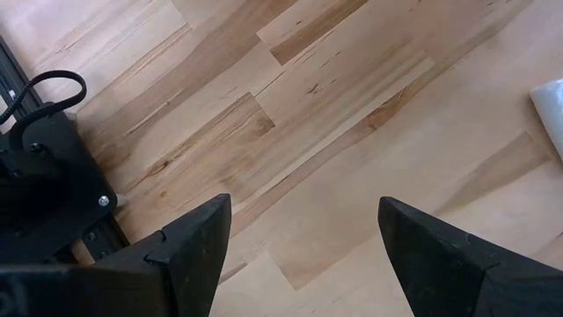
Sideways move to line up with the white plastic-wrapped roll at pixel (546, 95), please. Use millimeters. Count right as positive.
+207
Question for the scene: gripper goes 100 millimeters ahead in its facing direction — is the white plastic-wrapped roll at pixel (546, 95) still beyond it? (yes/no)
yes
Q: Based on the wrist camera image, which vertical direction must the end effector shift to point directly at the white plastic-wrapped roll at pixel (546, 95)?
up
